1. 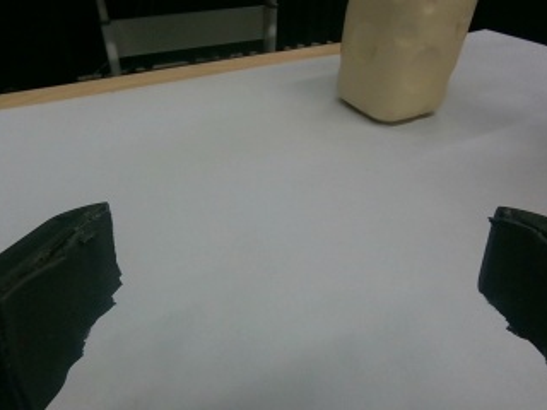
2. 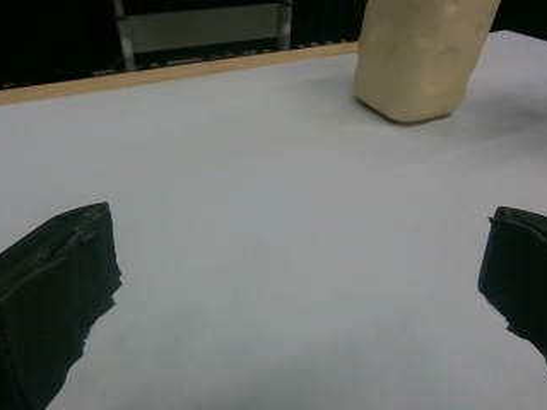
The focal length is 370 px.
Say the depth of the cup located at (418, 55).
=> about 296 millimeters
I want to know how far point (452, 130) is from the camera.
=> about 335 millimeters
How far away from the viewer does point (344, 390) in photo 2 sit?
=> about 154 millimeters
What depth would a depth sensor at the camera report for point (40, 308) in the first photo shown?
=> about 61 millimeters
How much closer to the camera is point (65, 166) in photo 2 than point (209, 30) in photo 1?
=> 1392 millimeters
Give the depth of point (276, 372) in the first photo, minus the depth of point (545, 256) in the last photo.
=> 86 millimeters
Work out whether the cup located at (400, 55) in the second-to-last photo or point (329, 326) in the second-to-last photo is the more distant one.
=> the cup located at (400, 55) in the second-to-last photo
